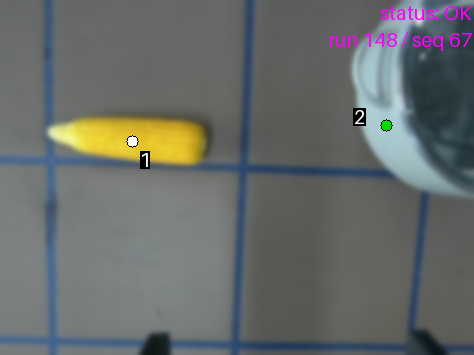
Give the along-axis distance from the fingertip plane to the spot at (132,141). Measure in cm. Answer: 28.9
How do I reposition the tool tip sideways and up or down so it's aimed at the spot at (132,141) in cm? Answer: left 15.2, then up 9.6
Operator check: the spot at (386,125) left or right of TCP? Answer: right
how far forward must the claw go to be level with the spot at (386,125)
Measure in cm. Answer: 24.3
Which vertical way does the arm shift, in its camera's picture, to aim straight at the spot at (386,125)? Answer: up
